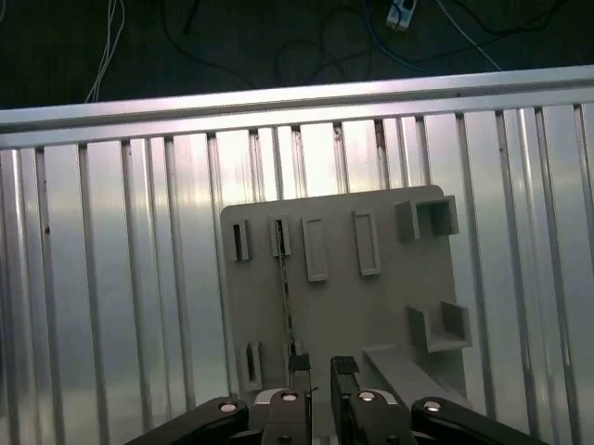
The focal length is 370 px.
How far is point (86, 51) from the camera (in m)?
1.18
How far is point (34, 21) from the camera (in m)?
1.18
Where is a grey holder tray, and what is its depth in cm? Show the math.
Pixel: (369, 277)
Opposite edges: (231, 325), (455, 301)
Apparent span = sqrt((455 - 231)^2 + (325 - 301)^2) = 225 px
True span ≈ 20.5 cm
Depth = focal length * true span / apparent span = 370 * 20.5 / 225 = 33.7 cm
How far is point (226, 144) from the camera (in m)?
0.34
